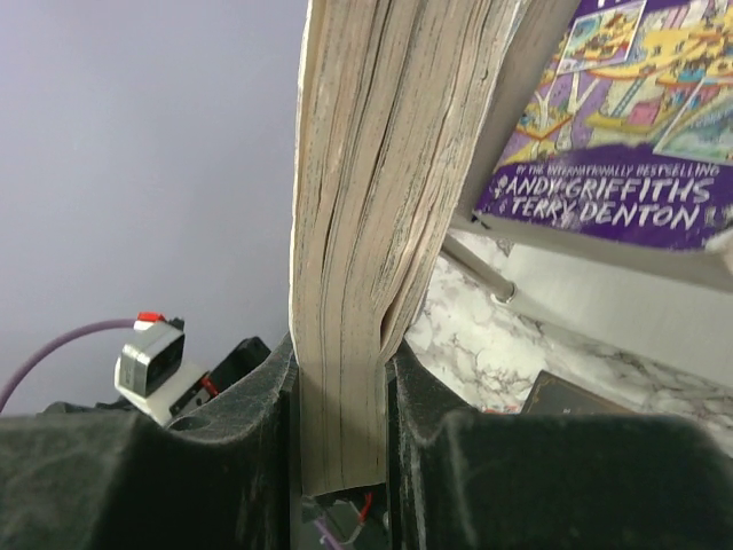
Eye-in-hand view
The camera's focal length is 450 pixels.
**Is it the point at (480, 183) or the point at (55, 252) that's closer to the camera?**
The point at (480, 183)

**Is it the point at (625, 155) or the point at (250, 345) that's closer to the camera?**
The point at (625, 155)

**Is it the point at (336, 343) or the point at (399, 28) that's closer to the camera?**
The point at (399, 28)

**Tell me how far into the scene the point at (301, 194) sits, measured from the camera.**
9.3 cm

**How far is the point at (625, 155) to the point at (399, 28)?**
17.2 cm

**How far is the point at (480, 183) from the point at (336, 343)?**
18.9 cm

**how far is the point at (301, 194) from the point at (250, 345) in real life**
31.7 cm

